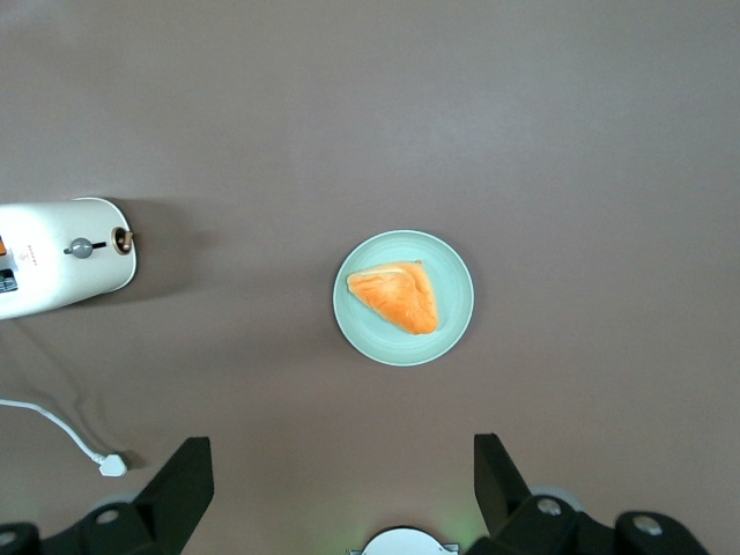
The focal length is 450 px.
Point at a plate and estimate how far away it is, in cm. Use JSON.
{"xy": [374, 335], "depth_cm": 65.9}
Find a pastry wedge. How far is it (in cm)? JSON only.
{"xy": [397, 289], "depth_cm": 61.2}
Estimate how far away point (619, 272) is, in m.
0.642
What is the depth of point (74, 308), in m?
0.677
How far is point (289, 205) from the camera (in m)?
0.637
